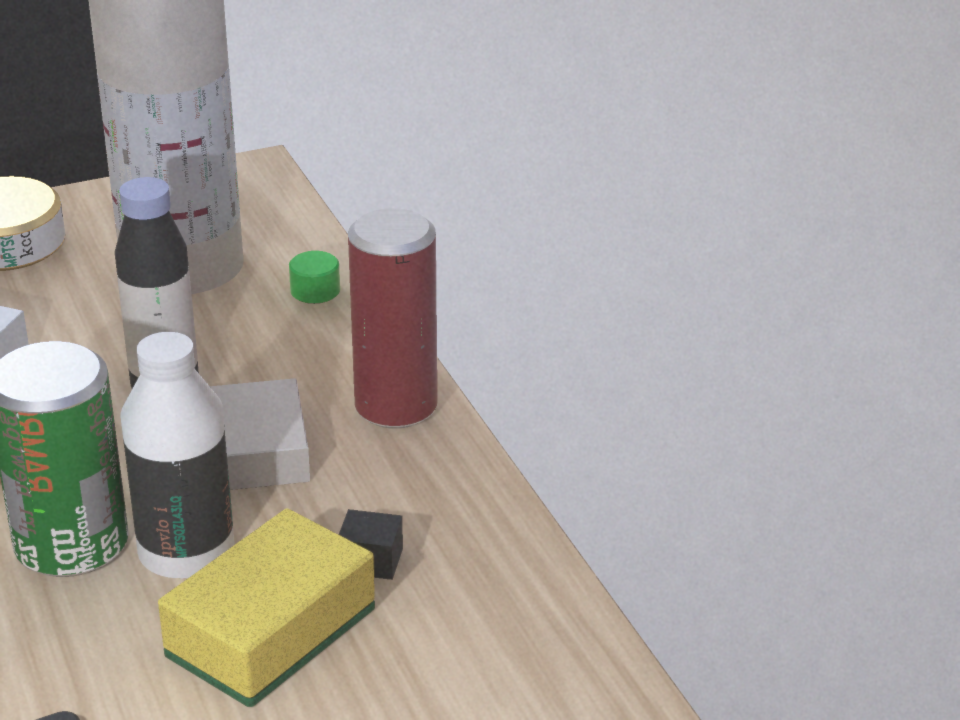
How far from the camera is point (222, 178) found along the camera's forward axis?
1285mm

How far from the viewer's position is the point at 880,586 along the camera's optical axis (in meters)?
2.03

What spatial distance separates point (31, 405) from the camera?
39.13 inches

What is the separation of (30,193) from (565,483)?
0.96 m

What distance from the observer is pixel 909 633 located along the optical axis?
1.97 m

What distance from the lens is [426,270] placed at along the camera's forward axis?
112.5cm

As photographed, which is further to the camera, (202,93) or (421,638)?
(202,93)

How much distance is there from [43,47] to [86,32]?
4.0 cm

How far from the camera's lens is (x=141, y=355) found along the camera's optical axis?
3.283ft

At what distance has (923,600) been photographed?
6.603 feet

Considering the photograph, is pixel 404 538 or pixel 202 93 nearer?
pixel 404 538

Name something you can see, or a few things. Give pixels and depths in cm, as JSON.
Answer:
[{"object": "box", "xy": [264, 433], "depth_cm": 113.3}, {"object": "can", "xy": [393, 317], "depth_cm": 113.1}]

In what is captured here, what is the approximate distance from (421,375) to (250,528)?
14.7cm

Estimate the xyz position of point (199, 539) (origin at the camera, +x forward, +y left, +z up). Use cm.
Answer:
(105.0, 15.7, -10.1)

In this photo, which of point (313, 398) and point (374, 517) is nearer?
point (374, 517)

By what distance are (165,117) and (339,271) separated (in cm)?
16.4

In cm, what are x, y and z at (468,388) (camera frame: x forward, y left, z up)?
(233.9, 1.4, -3.6)

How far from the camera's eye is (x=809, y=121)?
2957mm
